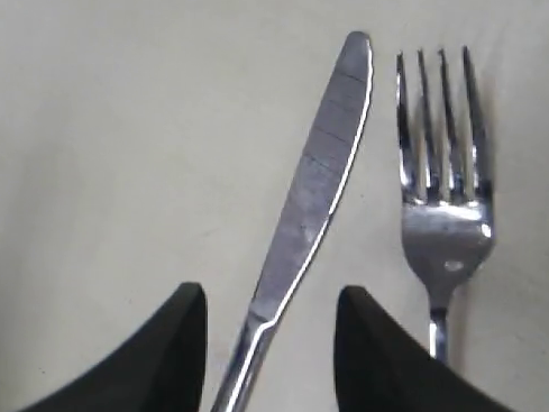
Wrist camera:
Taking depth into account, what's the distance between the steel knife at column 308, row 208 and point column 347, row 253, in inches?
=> 0.8
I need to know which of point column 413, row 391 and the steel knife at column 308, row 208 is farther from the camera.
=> steel knife at column 308, row 208
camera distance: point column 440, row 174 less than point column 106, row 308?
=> Yes
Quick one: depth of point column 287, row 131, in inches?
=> 7.2
